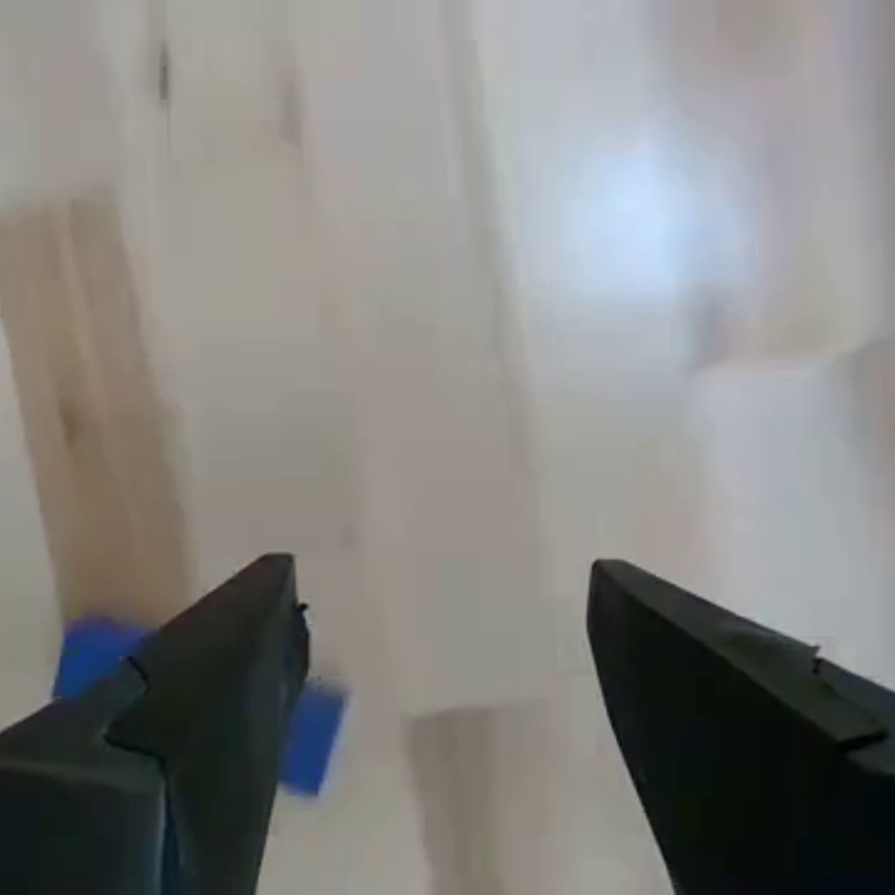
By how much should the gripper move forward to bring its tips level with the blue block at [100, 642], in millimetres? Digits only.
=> 85
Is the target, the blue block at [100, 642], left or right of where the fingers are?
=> left
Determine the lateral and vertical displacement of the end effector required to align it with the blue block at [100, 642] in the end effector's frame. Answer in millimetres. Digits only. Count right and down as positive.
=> [-82, 66]
